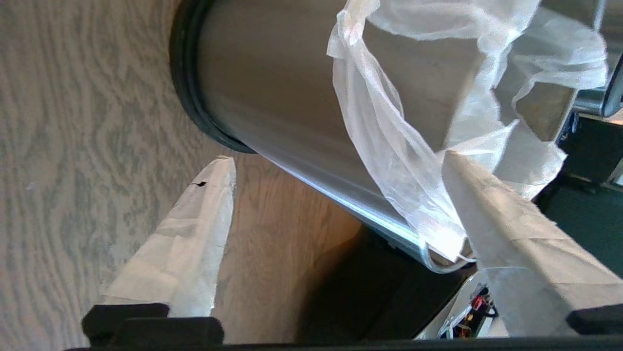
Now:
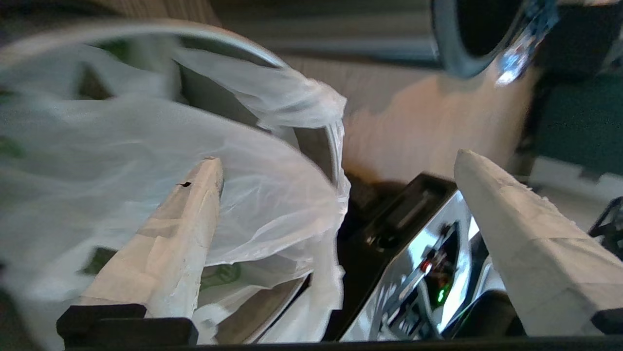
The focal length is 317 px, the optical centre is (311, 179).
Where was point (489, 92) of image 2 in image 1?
hidden
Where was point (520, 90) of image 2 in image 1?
hidden
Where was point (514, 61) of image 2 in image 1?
hidden
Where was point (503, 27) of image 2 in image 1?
out of view
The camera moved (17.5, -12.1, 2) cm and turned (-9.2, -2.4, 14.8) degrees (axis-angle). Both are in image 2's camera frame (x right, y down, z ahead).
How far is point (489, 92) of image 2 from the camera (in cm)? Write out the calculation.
In image 1: hidden, so can't triangulate
Depth by eye: about 125.4 cm
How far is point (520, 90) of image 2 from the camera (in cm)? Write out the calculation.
In image 1: hidden, so can't triangulate
Depth by eye: about 151.4 cm
